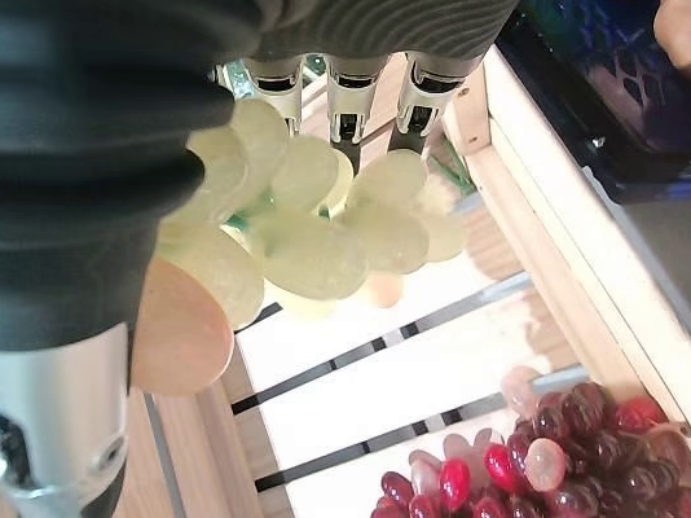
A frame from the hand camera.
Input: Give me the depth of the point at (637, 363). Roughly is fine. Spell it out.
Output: twenty-five centimetres
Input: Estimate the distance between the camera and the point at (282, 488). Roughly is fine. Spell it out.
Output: thirty-seven centimetres
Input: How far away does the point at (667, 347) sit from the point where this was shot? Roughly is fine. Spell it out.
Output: twenty-two centimetres
